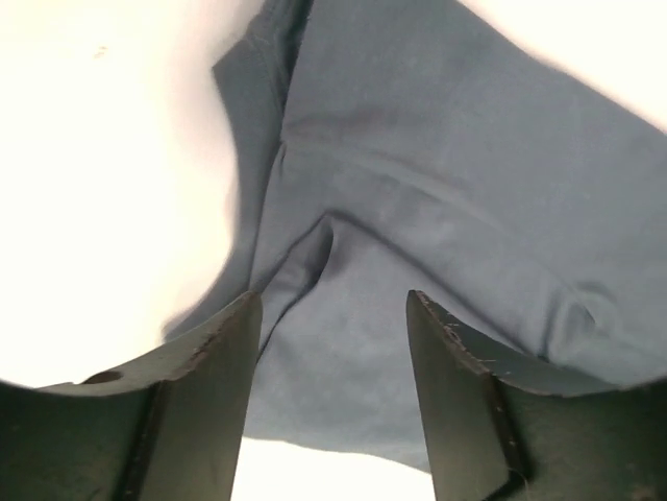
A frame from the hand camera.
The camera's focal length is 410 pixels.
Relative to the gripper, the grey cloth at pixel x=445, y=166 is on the right.
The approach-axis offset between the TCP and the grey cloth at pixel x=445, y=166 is 91 mm.
